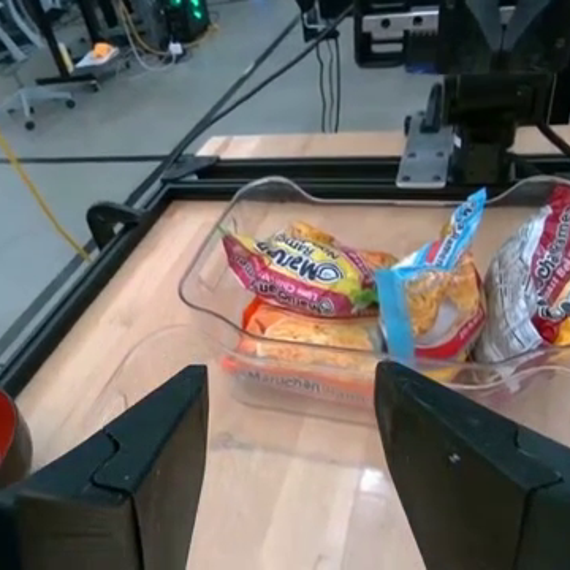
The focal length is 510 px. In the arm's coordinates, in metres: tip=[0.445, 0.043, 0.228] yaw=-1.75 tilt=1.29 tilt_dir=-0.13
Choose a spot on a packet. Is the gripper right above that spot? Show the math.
Packet: pixel (301, 269)
Where the gripper would land: below the image
Error right in the image: about 0.013 m
Error up in the image: about 0.221 m
Image right, in the arm's axes = (cos(yaw), sin(yaw)) = (cos(-1.75), sin(-1.75)) = (-0.178, -0.984)
Image up, in the arm's axes = (-sin(yaw), cos(yaw)) = (0.984, -0.178)
Move = error right * image right + error up * image up = 0.013 * (-0.178, -0.984) + 0.221 * (0.984, -0.178) = (0.215, -0.052) m
New position = tip + move = (0.445, 0.043) + (0.215, -0.052) = (0.660, -0.009) m
Distance to move = sqrt(0.215^2 + (-0.052)^2) = 0.221 m
Lined up (within 0.02 m)? 0.221 >= 0.02, so no
